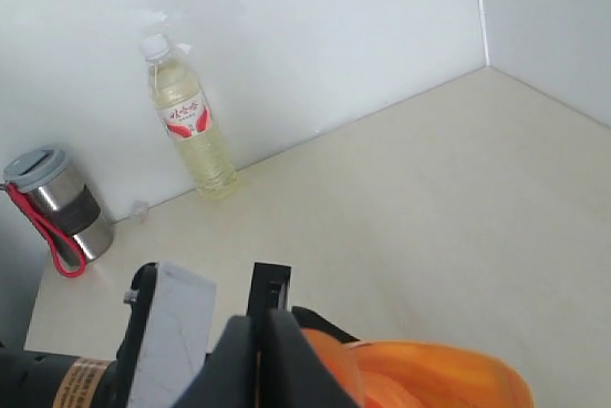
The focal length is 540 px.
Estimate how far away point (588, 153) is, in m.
0.61
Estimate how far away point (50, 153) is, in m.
0.71
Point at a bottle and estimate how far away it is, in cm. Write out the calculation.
Position in the image: (176, 93)
Opposite edges: (151, 35), (222, 197)
Size in pixels = √((222 − 151)² + (197 − 35)²) = 177 px
Real size ≈ 23.2 cm
Depth = focal length × real size ÷ size in pixels = 540 × 23.2 ÷ 177 = 70.8 cm
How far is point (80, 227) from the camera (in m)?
0.72
